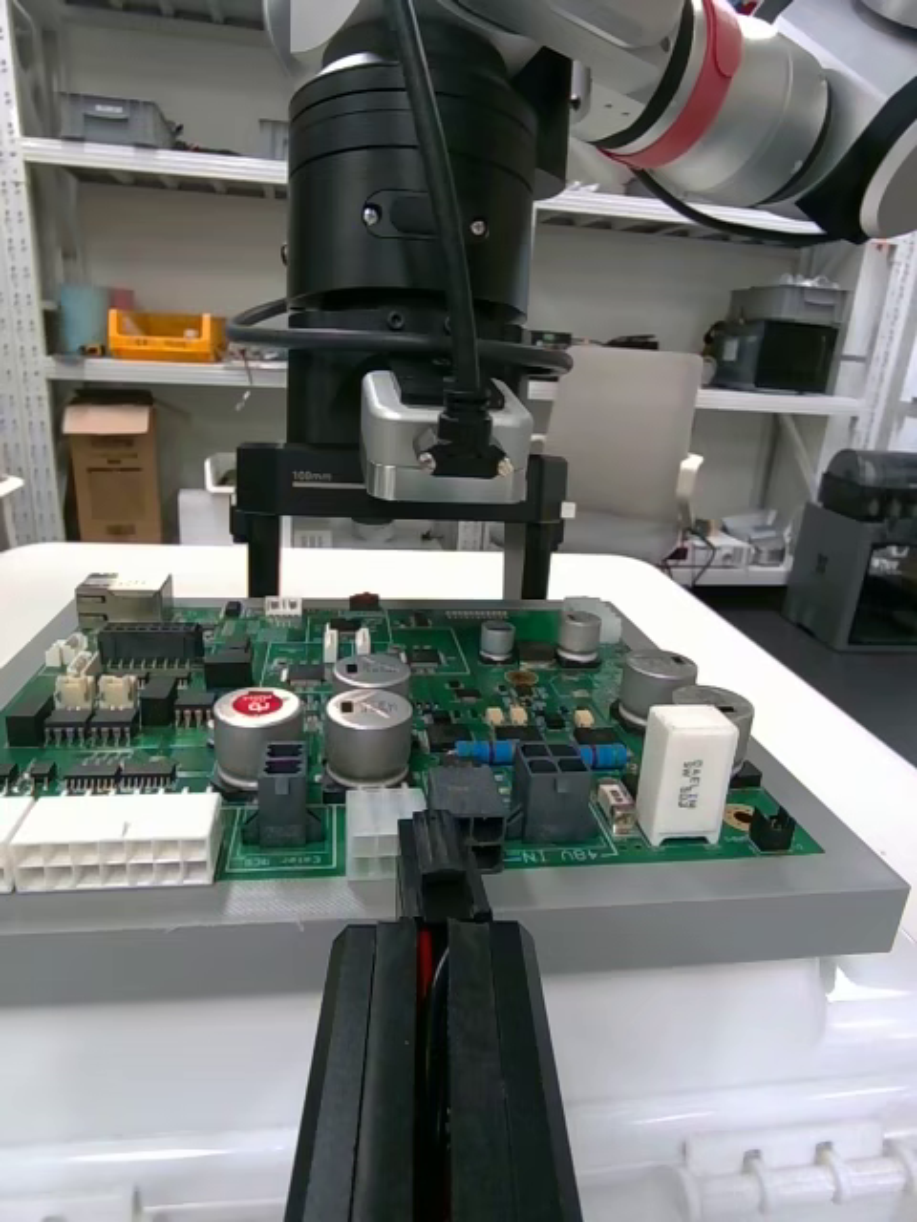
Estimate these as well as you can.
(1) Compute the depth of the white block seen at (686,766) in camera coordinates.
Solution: About 14.2 centimetres from the camera.
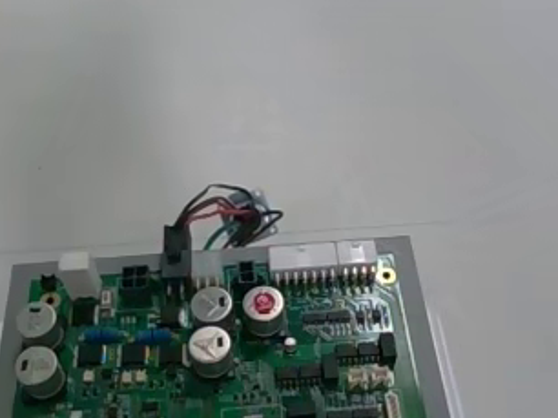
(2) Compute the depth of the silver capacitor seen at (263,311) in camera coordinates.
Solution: About 30.7 centimetres from the camera.
